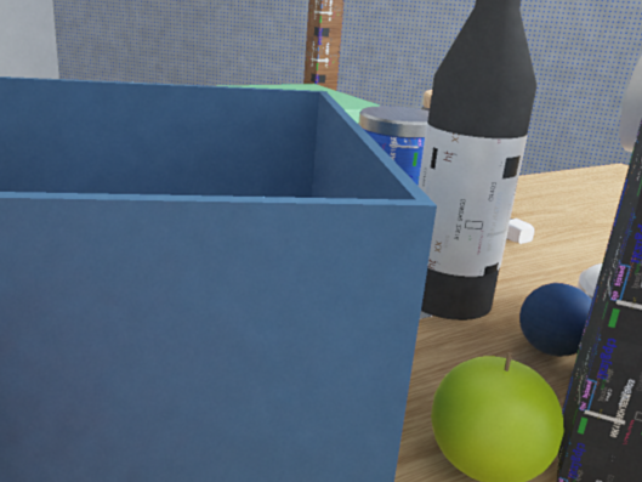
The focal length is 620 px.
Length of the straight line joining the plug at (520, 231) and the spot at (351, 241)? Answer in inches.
18.7
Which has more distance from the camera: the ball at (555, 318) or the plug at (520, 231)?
plug
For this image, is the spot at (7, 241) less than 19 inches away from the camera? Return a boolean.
true
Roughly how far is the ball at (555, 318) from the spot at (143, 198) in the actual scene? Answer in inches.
12.8
